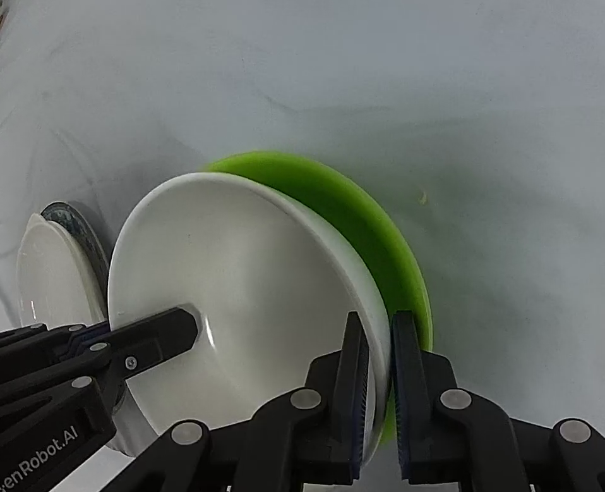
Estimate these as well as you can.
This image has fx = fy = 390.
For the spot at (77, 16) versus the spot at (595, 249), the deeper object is the spot at (77, 16).
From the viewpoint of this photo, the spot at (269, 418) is 7.1 cm away.
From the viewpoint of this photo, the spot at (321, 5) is 17.3 cm away.
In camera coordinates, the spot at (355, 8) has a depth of 16.4 cm.
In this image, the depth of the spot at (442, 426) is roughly 6.5 cm.
